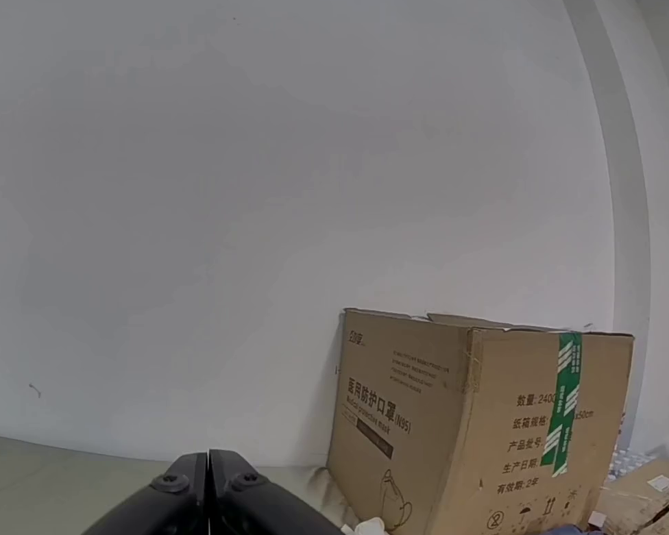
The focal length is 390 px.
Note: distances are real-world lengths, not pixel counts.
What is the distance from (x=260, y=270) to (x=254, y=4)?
3.105ft

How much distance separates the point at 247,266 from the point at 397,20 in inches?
43.88

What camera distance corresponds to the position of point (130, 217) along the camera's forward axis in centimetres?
100.0

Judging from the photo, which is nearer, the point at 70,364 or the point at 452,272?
the point at 70,364

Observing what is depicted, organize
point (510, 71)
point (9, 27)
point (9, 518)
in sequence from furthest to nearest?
point (510, 71)
point (9, 27)
point (9, 518)

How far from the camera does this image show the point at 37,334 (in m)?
0.886

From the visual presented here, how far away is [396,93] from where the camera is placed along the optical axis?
1.300 metres

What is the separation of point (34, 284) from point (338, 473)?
3.475ft

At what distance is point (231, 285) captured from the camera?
1.082 m

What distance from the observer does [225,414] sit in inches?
41.48

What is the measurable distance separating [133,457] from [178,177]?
2.808 ft

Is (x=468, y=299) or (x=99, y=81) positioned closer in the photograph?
(x=99, y=81)

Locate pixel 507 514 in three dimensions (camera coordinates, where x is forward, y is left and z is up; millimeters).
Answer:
(623, -368, -450)

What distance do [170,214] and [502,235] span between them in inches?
45.37

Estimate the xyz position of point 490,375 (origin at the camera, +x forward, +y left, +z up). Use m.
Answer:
(0.610, -0.265, -0.168)

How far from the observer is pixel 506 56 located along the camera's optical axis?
4.960 feet

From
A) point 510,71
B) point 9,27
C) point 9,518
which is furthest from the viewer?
point 510,71

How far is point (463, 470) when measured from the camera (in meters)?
0.593

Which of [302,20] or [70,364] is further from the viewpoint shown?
[302,20]

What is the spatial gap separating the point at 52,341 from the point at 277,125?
956mm

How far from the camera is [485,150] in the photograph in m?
1.402

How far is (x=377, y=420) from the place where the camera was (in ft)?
2.861

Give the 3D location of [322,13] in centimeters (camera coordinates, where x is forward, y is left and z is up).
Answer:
(124.6, -1.7, 91.8)
